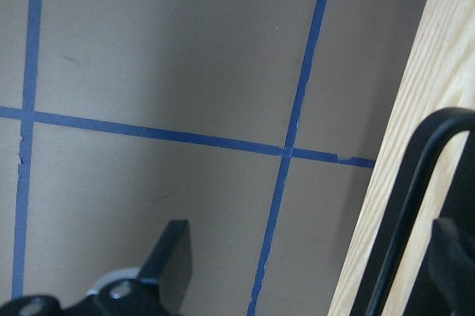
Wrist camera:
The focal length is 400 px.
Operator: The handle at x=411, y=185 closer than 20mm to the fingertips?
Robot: No
